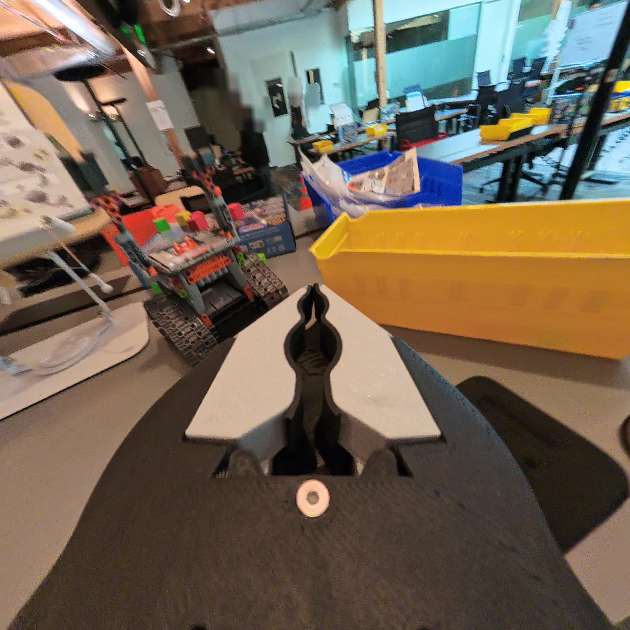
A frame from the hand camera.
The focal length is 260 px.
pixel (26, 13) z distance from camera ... 3.60 meters
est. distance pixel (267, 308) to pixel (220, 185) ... 2.60 meters
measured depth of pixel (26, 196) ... 0.30 meters
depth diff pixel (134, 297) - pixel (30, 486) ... 0.27 meters
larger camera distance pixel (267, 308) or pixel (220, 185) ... pixel (220, 185)
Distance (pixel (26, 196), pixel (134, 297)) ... 0.24 meters
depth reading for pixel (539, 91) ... 4.55 meters
